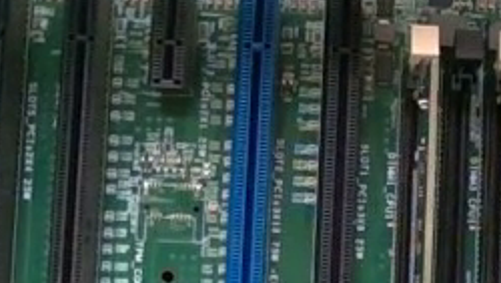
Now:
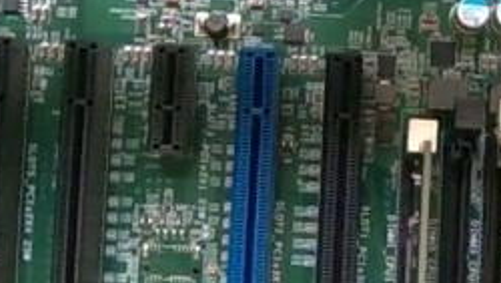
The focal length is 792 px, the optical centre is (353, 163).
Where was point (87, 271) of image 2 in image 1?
[87, 209]
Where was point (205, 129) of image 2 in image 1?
[205, 68]
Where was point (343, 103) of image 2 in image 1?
[344, 37]
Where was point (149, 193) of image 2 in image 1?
[149, 132]
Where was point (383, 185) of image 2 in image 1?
[383, 123]
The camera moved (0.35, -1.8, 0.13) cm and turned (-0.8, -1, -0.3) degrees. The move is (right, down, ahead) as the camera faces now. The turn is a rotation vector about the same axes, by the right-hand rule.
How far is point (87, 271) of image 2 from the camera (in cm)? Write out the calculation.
In image 1: (87, 209)
Lens distortion: small
With the camera's turn undone = (87, 209) rotated by (0.8, 1, 0.3) degrees = (102, 196)
Disparity in y = 196 − 271 = -75 px
Pixels from centre = 196 − 163 = 33 px
Depth = (focal length × move down − pixels from centre × move ahead) ÷ disparity = (792 × (-1.8) − 33 × 0.13) ÷ (-75) = (-1425.6 − 4.29) ÷ (-75) = -1429.89 ÷ (-75) = 19.1 cm
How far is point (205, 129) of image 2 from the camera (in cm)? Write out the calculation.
In image 1: (205, 68)
Lens distortion: small
With the camera's turn undone = (205, 68) rotated by (0.8, 1, 0.3) degrees = (220, 56)
Disparity in y = 56 − 129 = -73 px
Pixels from centre = 56 − 163 = -107 px
Depth = (focal length × move down − pixels from centre × move ahead) ÷ disparity = (792 × (-1.8) − (-107) × 0.13) ÷ (-73) = (-1425.6 − (-13.91)) ÷ (-73) = -1411.69 ÷ (-73) = 19.3 cm
